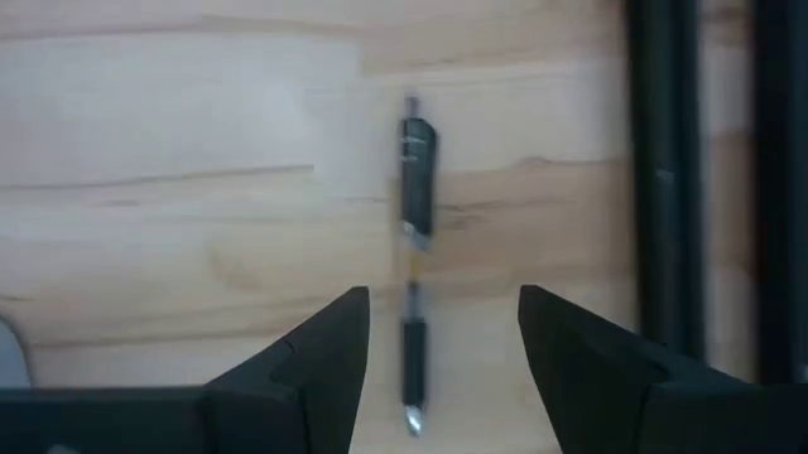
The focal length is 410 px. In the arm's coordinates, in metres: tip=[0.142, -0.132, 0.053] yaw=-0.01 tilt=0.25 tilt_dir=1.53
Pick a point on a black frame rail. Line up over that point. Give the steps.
Black frame rail: at (663, 177)
Where the gripper would land: (427, 254)
Gap right in the image ≈ 0.096 m
Gap up in the image ≈ 0.035 m
Image right, in the arm's axes = (cos(yaw), sin(yaw)) = (cos(-0.01), sin(-0.01)) = (1.000, -0.010)
Image up, in the arm's axes = (-sin(yaw), cos(yaw)) = (0.010, 1.000)
Move = gap right × image right + gap up × image up = 0.096 × (1.000, -0.010) + 0.035 × (0.010, 1.000) = (0.096, 0.034) m
Goal = tip + move = (0.142, -0.132) + (0.096, 0.034) = (0.238, -0.098) m
Distance to move = √(0.096² + 0.034²) = 0.102 m
Lined up before the move (within 0.02 m)? 0.102 ≥ 0.02, so no
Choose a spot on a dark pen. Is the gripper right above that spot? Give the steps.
Dark pen: at (414, 191)
Where the gripper would land: (427, 254)
Gap right in the image ≈ -0.006 m
Gap up in the image ≈ 0.028 m
Image right, in the arm's axes = (cos(yaw), sin(yaw)) = (cos(-0.01), sin(-0.01)) = (1.000, -0.010)
Image up, in the arm's axes = (-sin(yaw), cos(yaw)) = (0.010, 1.000)
Move = gap right × image right + gap up × image up = -0.006 × (1.000, -0.010) + 0.028 × (0.010, 1.000) = (-0.006, 0.028) m
Goal = tip + move = (0.142, -0.132) + (-0.006, 0.028) = (0.136, -0.104) m
Distance to move = √((-0.006)² + 0.028²) = 0.029 m
Lined up (within 0.02 m)? 0.029 ≥ 0.02, so no
